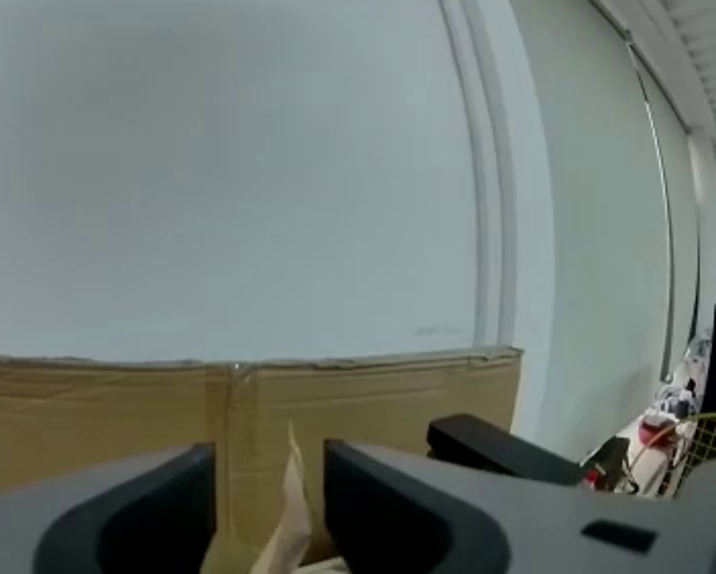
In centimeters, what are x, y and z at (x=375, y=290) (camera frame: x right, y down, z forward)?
(1.7, 0.3, 30.0)

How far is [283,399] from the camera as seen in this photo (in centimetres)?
22.9

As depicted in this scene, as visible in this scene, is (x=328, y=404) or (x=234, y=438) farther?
(x=328, y=404)

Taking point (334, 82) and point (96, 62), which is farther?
point (334, 82)

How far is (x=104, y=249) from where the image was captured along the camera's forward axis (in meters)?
0.183

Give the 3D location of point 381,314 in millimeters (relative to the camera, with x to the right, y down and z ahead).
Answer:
(23, 27, 305)

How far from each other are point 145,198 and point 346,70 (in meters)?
0.235

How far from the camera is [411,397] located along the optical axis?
0.283 meters

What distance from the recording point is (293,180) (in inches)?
10.16

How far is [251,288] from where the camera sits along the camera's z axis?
0.797 feet

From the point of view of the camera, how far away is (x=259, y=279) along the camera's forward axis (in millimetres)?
246

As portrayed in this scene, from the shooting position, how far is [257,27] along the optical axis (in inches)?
9.31

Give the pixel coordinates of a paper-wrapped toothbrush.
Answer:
(277, 548)

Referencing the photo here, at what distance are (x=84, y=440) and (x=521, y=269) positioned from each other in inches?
18.53

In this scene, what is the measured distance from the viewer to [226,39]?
0.732 ft

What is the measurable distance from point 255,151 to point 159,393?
0.214 meters

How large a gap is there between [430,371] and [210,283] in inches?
8.48

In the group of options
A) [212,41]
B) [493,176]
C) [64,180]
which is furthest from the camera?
[493,176]
